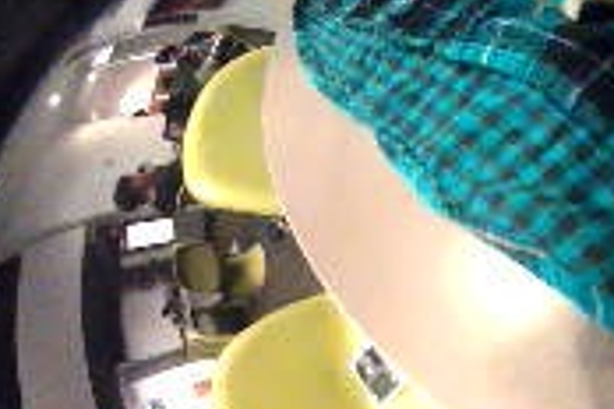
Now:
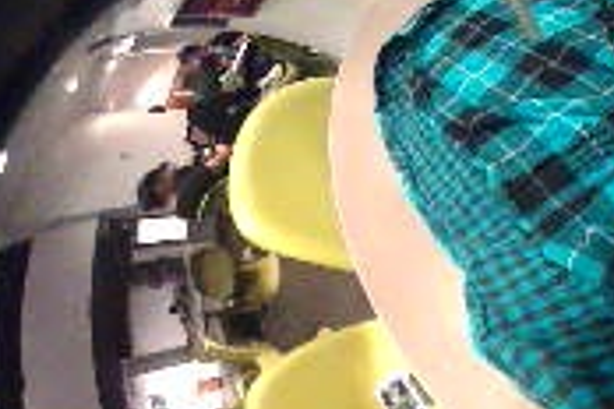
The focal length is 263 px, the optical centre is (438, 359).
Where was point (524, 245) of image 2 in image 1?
[424, 63]
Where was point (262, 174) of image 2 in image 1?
[215, 141]
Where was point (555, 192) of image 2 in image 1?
[448, 7]
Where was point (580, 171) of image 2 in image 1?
out of view
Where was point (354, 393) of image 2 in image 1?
[326, 365]
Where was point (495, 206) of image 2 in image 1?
[385, 45]
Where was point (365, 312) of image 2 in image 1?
hidden
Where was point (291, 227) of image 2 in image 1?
[237, 178]
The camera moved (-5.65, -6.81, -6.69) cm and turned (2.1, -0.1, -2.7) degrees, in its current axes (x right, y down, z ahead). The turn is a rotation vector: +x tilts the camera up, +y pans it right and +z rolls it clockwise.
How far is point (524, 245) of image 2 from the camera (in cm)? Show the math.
Same point in image 1: (424, 63)
Lens distortion: too large to triangulate
Depth ≈ 15.4 cm
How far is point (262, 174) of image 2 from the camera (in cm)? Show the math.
Same point in image 1: (215, 141)
Lens distortion: too large to triangulate
Depth ≈ 33.5 cm
